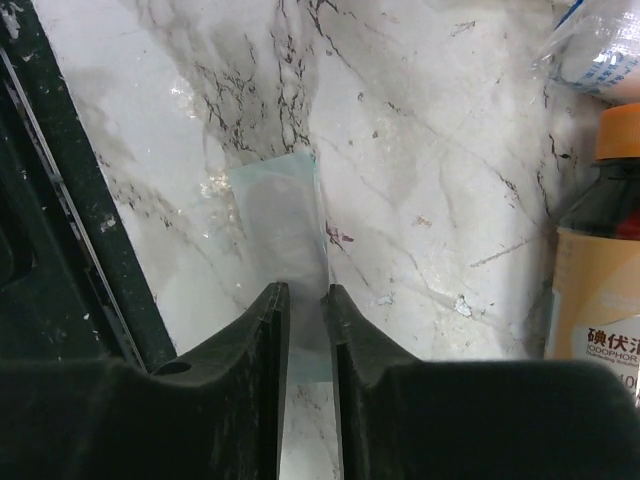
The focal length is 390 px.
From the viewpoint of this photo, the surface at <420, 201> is 15 centimetres away.
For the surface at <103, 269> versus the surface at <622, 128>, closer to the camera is the surface at <622, 128>.
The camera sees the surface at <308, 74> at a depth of 14 centimetres.
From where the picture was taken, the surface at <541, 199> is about 15 centimetres away.
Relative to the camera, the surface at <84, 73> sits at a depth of 14 centimetres.
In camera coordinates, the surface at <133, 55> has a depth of 14 centimetres.
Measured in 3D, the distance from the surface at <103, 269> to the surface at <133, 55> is 8 centimetres.
